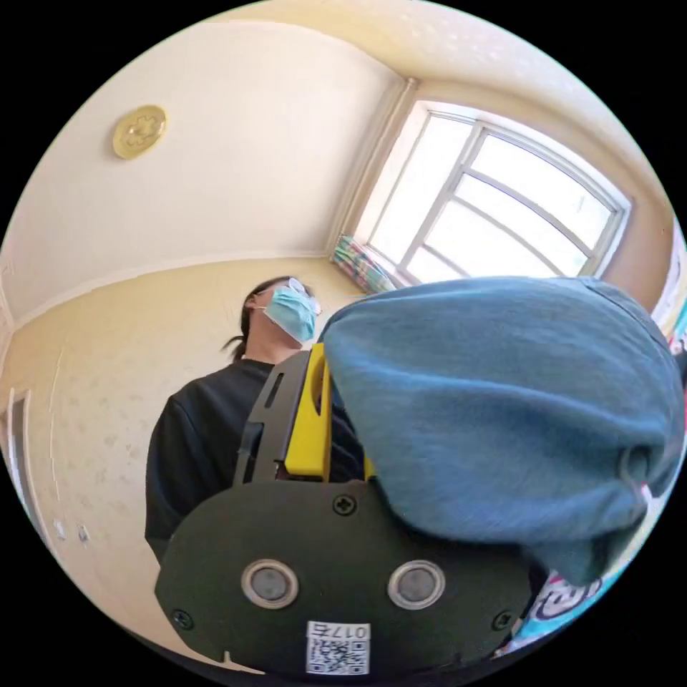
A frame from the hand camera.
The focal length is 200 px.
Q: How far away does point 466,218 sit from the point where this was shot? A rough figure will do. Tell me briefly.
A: 1.5 meters from the camera.
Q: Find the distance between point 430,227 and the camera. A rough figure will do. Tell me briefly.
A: About 1.8 meters.
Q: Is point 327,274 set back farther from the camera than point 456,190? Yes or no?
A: yes
